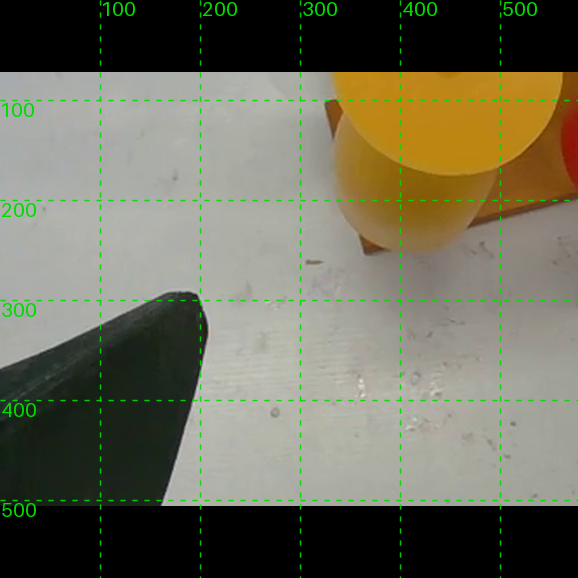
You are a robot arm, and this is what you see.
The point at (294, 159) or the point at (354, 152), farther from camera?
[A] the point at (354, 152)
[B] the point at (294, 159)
[B] the point at (294, 159)
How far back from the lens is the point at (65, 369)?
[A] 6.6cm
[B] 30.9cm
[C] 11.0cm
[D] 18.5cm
[C] 11.0cm
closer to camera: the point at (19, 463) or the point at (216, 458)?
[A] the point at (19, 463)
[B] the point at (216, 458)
[A] the point at (19, 463)
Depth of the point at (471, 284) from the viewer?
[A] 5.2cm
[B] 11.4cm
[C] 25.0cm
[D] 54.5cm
[D] 54.5cm
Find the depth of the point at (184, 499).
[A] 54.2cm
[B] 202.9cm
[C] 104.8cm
[A] 54.2cm
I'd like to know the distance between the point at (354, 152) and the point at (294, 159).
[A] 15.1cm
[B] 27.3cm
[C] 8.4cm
[B] 27.3cm
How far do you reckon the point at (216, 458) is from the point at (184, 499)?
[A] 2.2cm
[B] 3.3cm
[B] 3.3cm
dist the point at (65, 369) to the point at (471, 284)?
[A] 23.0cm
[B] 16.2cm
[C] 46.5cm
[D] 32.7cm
[C] 46.5cm
